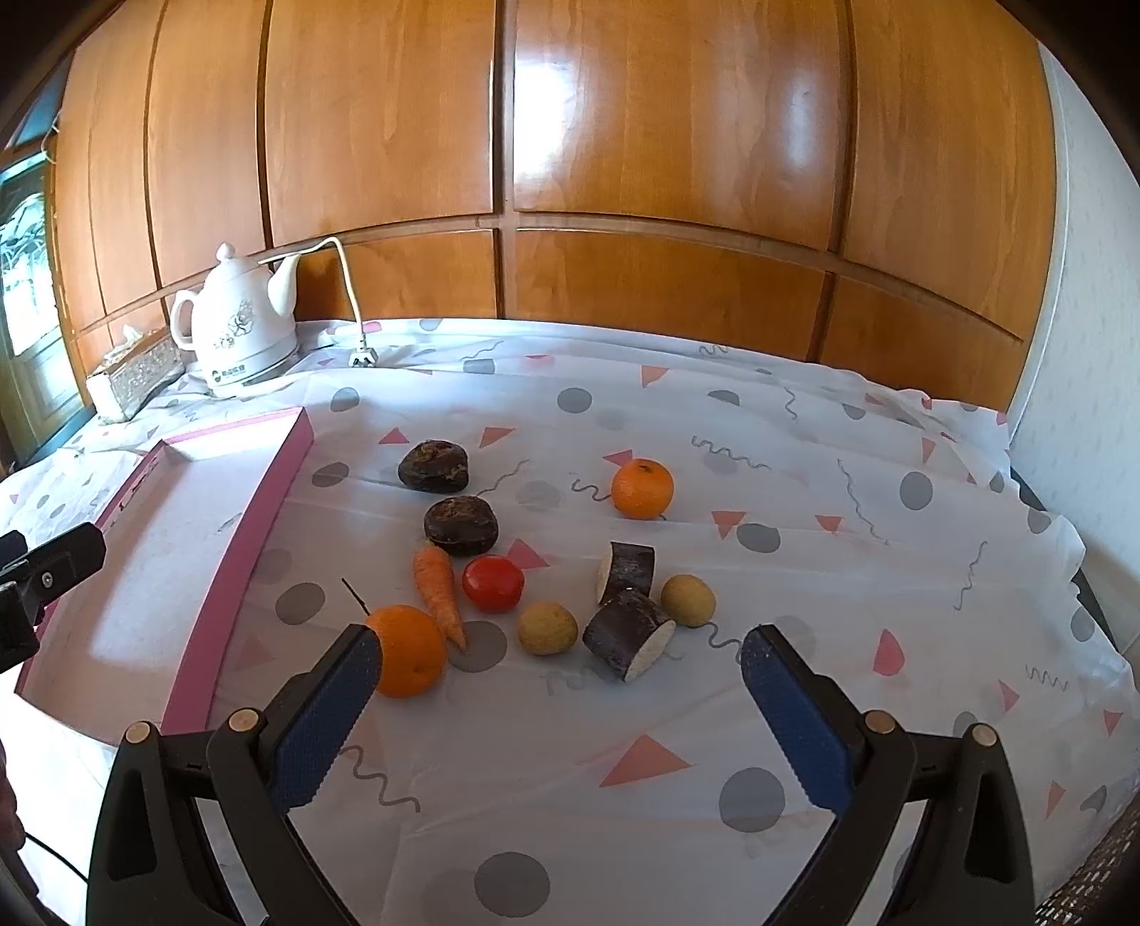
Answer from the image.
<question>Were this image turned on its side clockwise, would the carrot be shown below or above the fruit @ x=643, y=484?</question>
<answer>above</answer>
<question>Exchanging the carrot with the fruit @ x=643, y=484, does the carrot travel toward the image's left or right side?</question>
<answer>right</answer>
